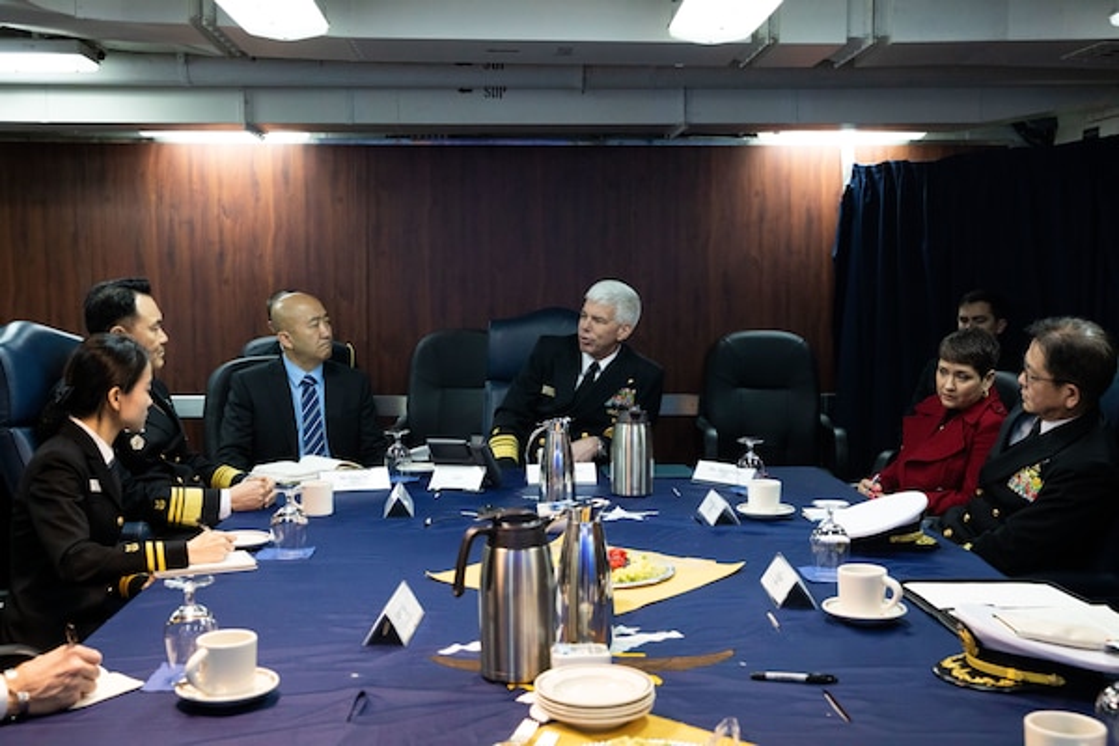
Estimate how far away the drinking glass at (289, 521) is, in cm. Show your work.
Edges: (290, 484), (289, 559)
Physical size: about 18.4 cm
Size in pixels = sqrt((290 - 289)^2 + (559 - 484)^2) = 75 px
Focal length: about 1110 px
Depth = focal length * physical size / size in pixels = 1110 * 18.4 / 75 = 272.3 cm
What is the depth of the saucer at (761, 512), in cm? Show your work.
Edges: (735, 511), (796, 511)
Physical size: about 16.5 cm
Size in pixels = 796 - 735 = 61 px
Depth = focal length * physical size / size in pixels = 1110 * 16.5 / 61 = 300.2 cm
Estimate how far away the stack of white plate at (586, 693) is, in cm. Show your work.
Edges: (534, 697), (655, 697)
Physical size: about 17.5 cm
Size in pixels = 655 - 534 = 121 px
Depth = focal length * physical size / size in pixels = 1110 * 17.5 / 121 = 160.5 cm
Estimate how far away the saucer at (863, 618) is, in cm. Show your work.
Edges: (821, 607), (907, 614)
Physical size: about 15.7 cm
Size in pixels = sqrt((907 - 821)^2 + (614 - 607)^2) = 86 px
Depth = focal length * physical size / size in pixels = 1110 * 15.7 / 86 = 202.6 cm
